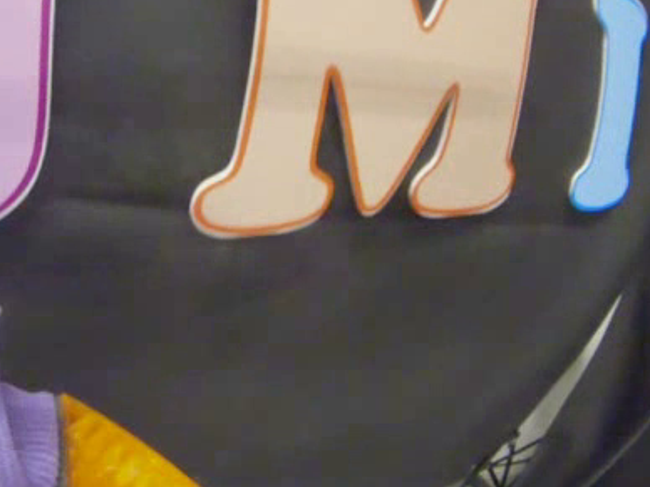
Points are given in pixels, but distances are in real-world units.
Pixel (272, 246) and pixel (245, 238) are 2.6cm apart.
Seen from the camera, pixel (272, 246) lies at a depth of 42.9cm.
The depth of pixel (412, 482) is 75.5cm.
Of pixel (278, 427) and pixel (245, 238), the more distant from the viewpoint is pixel (278, 427).
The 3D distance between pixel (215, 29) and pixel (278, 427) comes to 43.0cm.
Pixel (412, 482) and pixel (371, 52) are 68.2cm apart.
